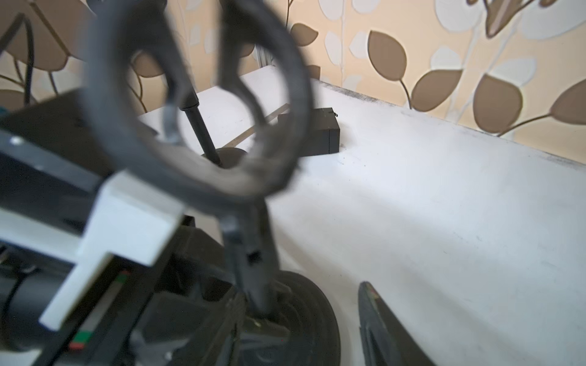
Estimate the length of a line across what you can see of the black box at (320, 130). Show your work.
Physical span ≈ 7.8 cm
Opposite edges: (320, 108), (320, 154)
Span in the image = 154 - 108 = 46 px
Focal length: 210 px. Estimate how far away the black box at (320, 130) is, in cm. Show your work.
Depth = focal length · physical span / span in the image = 210 · 7.8 / 46 = 35.6 cm
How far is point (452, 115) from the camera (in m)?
0.414
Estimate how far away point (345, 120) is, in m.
0.429
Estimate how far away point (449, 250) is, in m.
0.229
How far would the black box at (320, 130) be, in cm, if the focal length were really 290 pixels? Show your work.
Depth = focal length · physical span / span in the image = 290 · 7.8 / 46 = 49.2 cm
